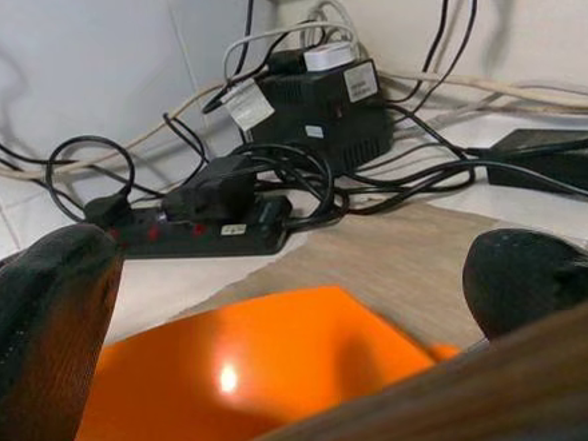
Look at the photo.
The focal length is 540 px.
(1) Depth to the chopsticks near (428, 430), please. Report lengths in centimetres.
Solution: 5.9 cm
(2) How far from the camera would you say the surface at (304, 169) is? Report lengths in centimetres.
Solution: 52.5 cm
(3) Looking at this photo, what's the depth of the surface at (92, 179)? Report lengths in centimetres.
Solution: 65.1 cm
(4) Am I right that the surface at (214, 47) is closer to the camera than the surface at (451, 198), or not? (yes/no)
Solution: no
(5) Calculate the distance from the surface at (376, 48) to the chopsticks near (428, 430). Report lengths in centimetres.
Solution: 59.7 cm
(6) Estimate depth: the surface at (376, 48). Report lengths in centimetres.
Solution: 60.9 cm
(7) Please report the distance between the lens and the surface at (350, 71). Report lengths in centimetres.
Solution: 55.6 cm
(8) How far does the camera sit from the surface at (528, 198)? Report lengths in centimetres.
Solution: 43.8 cm
